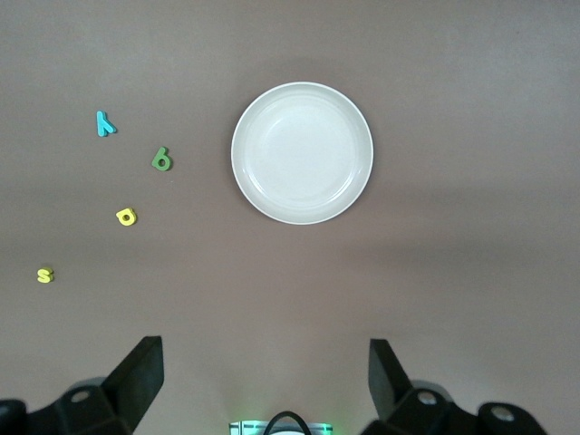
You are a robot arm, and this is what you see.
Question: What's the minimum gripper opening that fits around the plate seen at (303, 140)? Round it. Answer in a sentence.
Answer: The physical width of the plate seen at (303, 140) comes out to 20 cm.

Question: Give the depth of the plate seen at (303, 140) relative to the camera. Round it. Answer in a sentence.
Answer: The range from the camera to the plate seen at (303, 140) is 50 cm.

